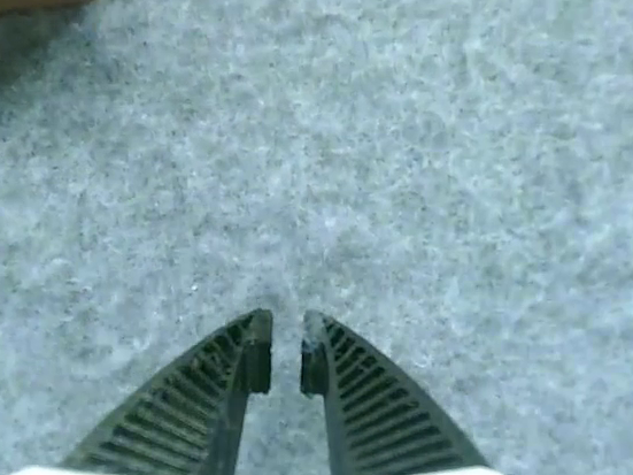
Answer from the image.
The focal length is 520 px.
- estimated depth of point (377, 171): 14.1 cm
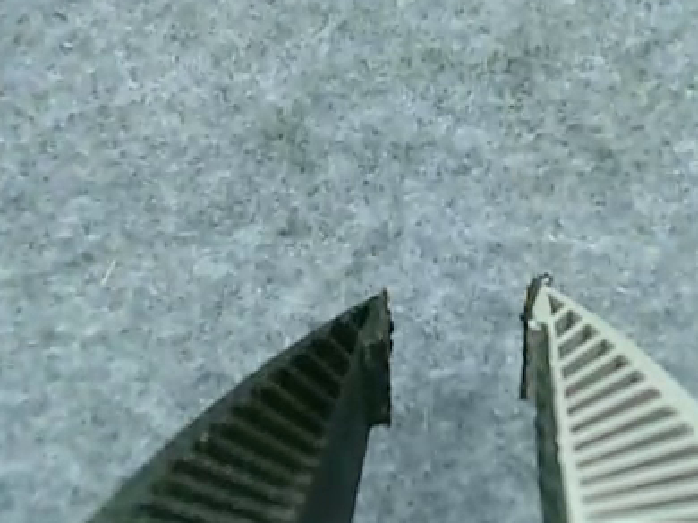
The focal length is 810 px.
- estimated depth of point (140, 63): 14.9 cm
